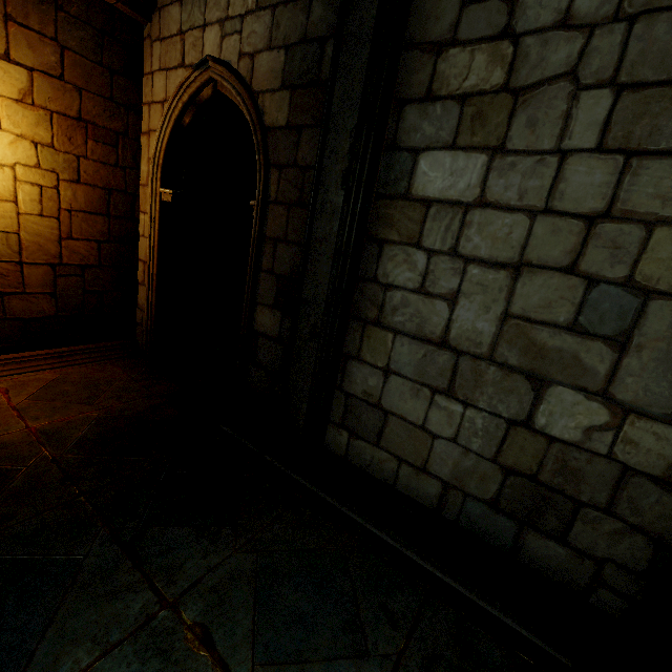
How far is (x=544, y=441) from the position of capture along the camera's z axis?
2406 millimetres

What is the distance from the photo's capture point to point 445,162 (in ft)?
8.36

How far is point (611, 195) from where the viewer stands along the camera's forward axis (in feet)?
6.70

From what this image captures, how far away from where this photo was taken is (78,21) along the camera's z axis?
3883mm

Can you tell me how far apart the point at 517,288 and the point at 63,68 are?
546 cm

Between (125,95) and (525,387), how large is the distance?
5.84 meters

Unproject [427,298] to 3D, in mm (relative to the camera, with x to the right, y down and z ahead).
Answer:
(756, -307, 2764)

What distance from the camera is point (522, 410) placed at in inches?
96.7

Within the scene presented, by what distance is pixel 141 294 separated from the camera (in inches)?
207

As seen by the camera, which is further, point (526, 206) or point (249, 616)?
point (526, 206)

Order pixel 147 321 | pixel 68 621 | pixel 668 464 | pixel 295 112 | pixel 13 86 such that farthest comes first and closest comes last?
pixel 147 321
pixel 13 86
pixel 295 112
pixel 668 464
pixel 68 621

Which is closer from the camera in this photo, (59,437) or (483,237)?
(483,237)

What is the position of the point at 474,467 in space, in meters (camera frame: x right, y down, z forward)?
(1.11, 1.06, 2.70)

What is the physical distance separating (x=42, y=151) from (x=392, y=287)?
4443 millimetres

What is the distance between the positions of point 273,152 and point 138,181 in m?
2.67

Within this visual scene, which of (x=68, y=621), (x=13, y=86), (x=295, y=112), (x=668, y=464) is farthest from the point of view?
(x=13, y=86)

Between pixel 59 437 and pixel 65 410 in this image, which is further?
pixel 65 410

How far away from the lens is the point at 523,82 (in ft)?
7.27

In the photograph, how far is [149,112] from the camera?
457cm

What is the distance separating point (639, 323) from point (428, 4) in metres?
2.68

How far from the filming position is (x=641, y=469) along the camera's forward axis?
2.13 metres

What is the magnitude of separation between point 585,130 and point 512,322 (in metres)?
1.25

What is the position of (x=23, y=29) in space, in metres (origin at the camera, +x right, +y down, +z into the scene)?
(-3.32, -3.25, 3.57)
